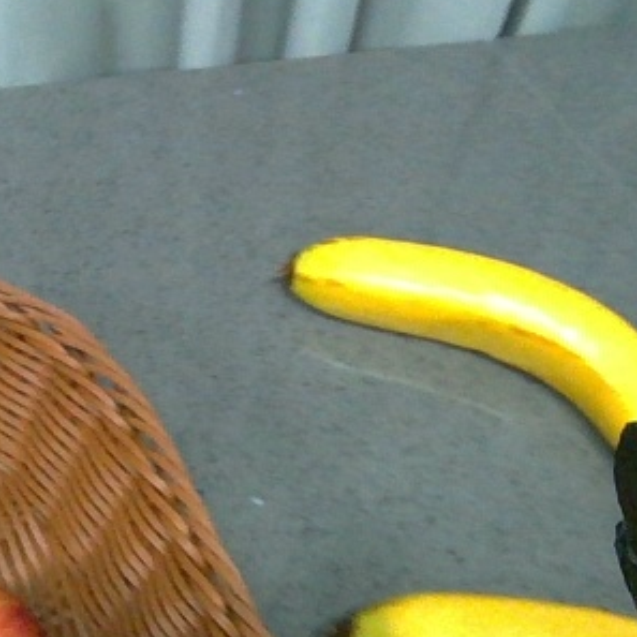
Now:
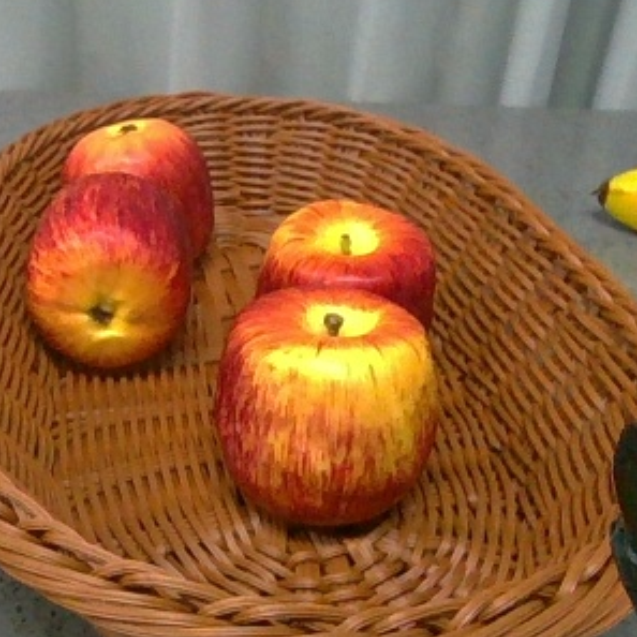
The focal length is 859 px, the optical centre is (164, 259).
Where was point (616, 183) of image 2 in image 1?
[302, 268]
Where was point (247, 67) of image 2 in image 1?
out of view
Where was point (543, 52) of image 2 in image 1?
[226, 1]
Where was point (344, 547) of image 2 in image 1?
out of view
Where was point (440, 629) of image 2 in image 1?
out of view
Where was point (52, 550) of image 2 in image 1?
out of view
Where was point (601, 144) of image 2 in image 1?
[294, 132]
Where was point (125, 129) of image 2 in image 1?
out of view
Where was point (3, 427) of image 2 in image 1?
out of view
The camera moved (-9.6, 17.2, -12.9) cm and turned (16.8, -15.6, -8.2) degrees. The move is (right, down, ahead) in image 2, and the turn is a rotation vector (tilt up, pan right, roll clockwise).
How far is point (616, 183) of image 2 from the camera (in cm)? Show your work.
Match in image 1: (302, 268)
Lens distortion: small
Corrected for the turn = (302, 268) rotated by (-16.8, 15.6, 8.2) degrees = (553, 583)
Shift in y = 583 - 183 = 400 px
Pixels from centre = 583 - 259 = 324 px
Depth = (focal length * move down - pixels from centre * move ahead) / shift = (859 * 17.2 - 324 * (-12.9)) / 400 = (14774.8 - (-4179.6)) / 400 = 18954.4 / 400 = 47.4 cm
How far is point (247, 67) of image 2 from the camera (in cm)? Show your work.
Match in image 1: out of view, so can't triangulate
Depth ≈ 68.2 cm
